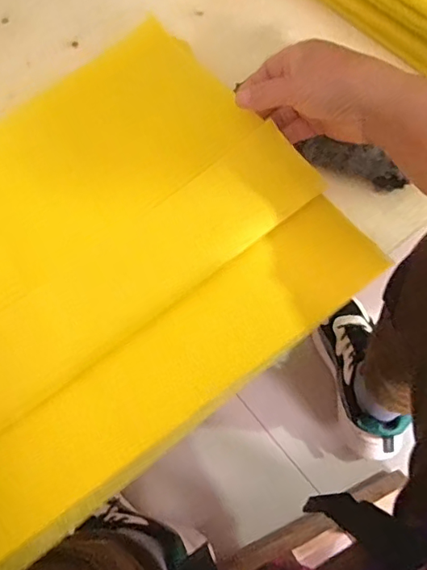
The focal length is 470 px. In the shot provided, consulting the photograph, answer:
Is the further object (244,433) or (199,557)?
(244,433)

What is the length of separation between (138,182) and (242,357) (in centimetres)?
16.7

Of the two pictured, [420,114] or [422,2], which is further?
[422,2]

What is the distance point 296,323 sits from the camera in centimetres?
36.6

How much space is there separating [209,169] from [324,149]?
0.376ft

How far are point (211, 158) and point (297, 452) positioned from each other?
21.37 inches

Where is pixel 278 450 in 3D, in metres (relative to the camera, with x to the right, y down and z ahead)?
(0.098, 0.255, 0.774)

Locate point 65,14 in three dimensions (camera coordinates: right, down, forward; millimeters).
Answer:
(-164, -302, 490)

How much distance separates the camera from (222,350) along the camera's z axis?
360 millimetres

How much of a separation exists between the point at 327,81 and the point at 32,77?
0.314m

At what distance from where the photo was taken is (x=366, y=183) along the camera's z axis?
43.7 centimetres

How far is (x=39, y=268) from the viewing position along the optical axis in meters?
0.368

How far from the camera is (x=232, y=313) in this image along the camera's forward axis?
0.366m

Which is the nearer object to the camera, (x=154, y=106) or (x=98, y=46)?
(x=154, y=106)

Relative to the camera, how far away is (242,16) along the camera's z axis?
0.493 metres

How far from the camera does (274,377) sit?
80.0cm

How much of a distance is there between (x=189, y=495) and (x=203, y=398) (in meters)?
0.463

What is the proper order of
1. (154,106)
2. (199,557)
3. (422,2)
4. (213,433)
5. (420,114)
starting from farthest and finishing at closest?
1. (213,433)
2. (422,2)
3. (154,106)
4. (199,557)
5. (420,114)

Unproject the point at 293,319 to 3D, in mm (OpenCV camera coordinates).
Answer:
(58, 25, 367)

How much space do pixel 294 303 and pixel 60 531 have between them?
0.745ft

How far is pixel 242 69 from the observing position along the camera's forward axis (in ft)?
1.571

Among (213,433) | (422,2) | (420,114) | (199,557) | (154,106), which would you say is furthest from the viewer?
(213,433)

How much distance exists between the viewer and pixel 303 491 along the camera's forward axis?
75.6 centimetres
